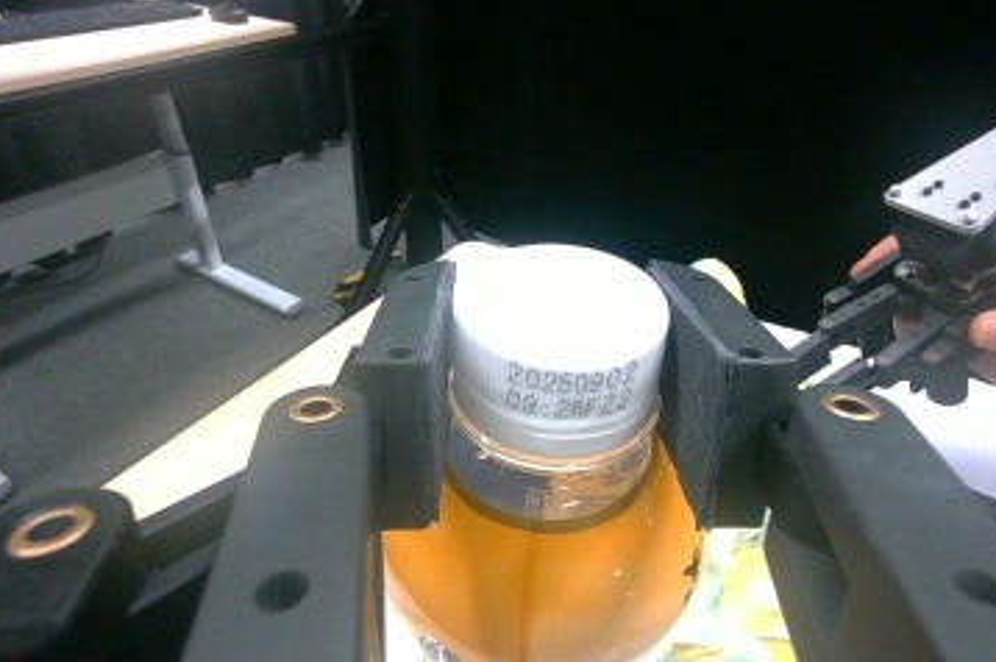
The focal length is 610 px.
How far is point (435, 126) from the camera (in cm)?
153.2
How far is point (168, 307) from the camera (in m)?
1.735
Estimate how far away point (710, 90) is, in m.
1.050
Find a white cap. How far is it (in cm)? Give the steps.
Location: (557, 335)
Edges: (452, 350), (660, 350)
Size in the image = 660 - 452 = 208 px
Actual size ~ 3.2 cm
Depth = focal length * actual size / size in the image = 610 * 3.2 / 208 = 9.4 cm
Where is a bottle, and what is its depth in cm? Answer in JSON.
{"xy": [549, 571], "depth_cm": 9.7}
